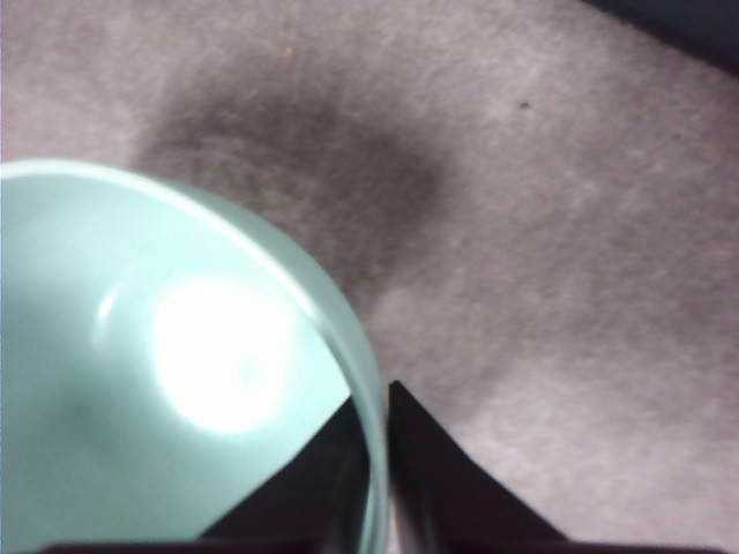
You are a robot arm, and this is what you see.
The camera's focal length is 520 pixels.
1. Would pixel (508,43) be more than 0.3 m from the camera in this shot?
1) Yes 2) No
2
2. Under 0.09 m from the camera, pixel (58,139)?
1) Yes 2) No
2
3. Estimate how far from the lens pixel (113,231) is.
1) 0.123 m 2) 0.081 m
1
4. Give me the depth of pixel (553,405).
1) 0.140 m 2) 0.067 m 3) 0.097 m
1
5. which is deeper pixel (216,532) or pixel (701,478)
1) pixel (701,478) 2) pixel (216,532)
1
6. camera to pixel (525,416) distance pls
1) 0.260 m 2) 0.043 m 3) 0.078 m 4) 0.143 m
4
